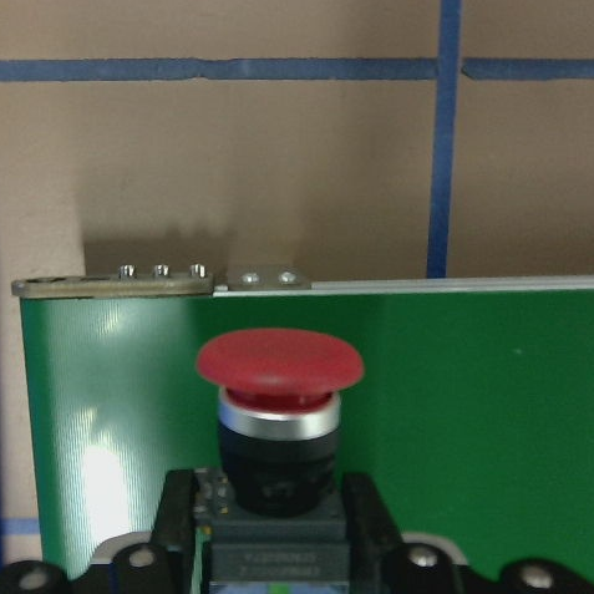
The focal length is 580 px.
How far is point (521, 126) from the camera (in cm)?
28.4
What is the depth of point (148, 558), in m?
0.109
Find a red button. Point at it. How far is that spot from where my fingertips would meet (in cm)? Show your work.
Where the fingertips would meet: pixel (275, 504), depth ≈ 16.0 cm
Red button: pixel (270, 369), depth ≈ 12.5 cm
Forward = object depth - fingertip depth = 12.5 - 16.0 = -3.5 cm
Right of the fingertips ≈ -0.4 cm
Down from the fingertips ≈ -4.2 cm
Distance = sqrt(forward^2 + right^2 + down^2) = sqrt((-3.5)^2 + (-0.4)^2 + (-4.2)^2) = 5.5 cm
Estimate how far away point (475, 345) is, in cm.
23.4
